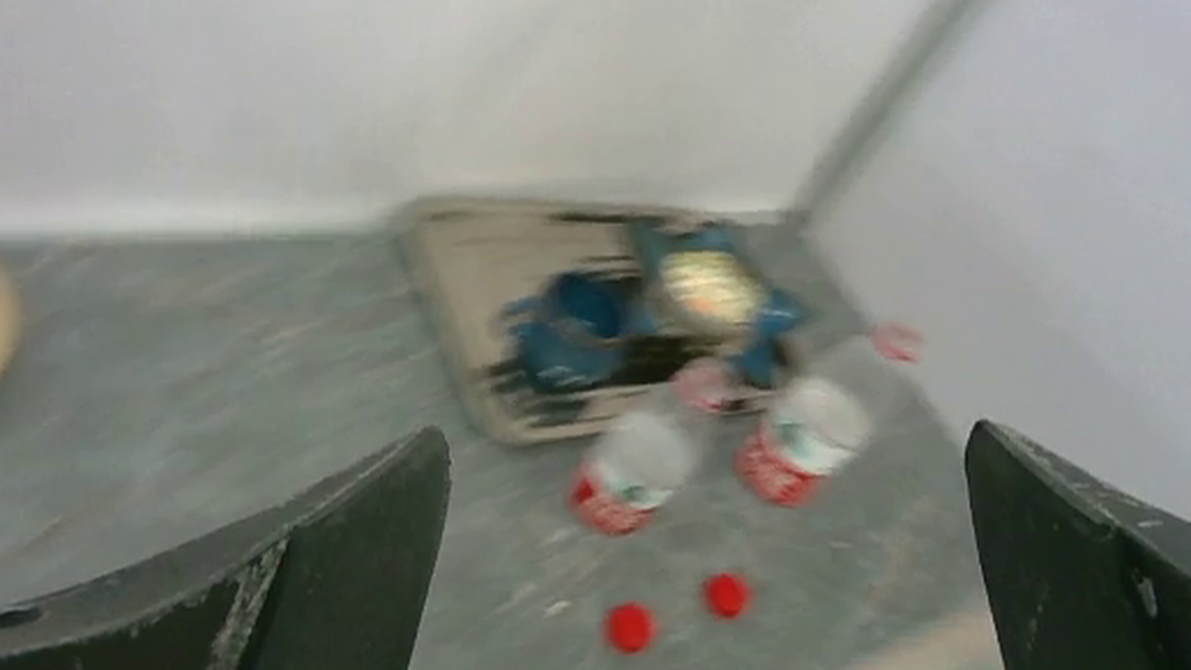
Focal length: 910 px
From the camera's angle, does the blue cup head right if it's pushed away from the bottle at (823, 420)?
no
Coming at the bottle at (823, 420) from the same side as the blue cup: is that the left or right in the camera image?
left
